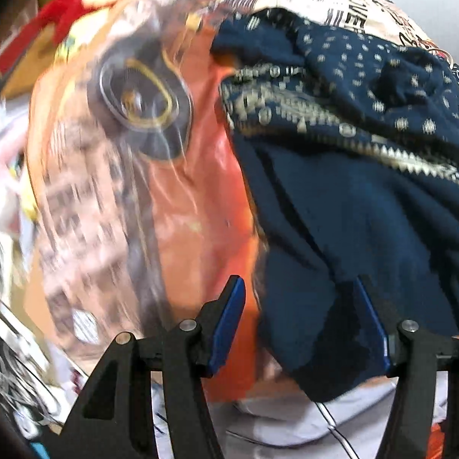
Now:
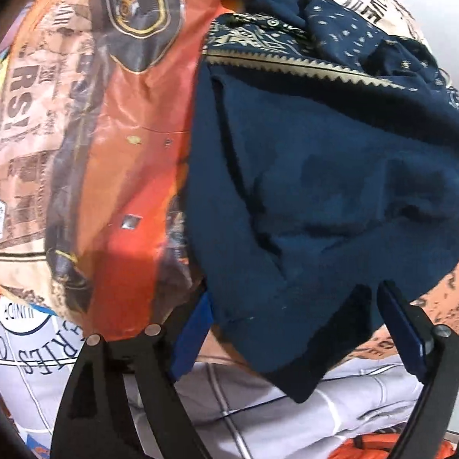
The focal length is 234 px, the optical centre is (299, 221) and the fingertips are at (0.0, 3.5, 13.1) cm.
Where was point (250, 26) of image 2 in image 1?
[256, 82]
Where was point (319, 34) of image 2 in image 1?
[325, 75]
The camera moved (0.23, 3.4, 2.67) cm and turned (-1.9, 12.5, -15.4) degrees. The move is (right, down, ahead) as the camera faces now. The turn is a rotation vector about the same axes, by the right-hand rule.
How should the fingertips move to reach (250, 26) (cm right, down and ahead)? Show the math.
In image 1: (256, 82)
Lens distortion: too large to triangulate
Depth ≈ 18.2 cm
Right of the camera ≈ -5.3 cm
Down from the camera ≈ -21.0 cm
From the fingertips = (right, down, depth) - fingertips = (-5.3, -21.0, 18.2) - (0.0, 3.5, 13.1) = (-5.3, -24.5, 5.1) cm
Between the fingers? no
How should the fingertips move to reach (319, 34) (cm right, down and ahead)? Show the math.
In image 1: (325, 75)
Lens distortion: too large to triangulate
Depth ≈ 17.8 cm
Right of the camera ≈ 2.0 cm
Down from the camera ≈ -18.7 cm
From the fingertips = (right, down, depth) - fingertips = (2.0, -18.7, 17.8) - (0.0, 3.5, 13.1) = (2.0, -22.2, 4.7) cm
Between the fingers? no
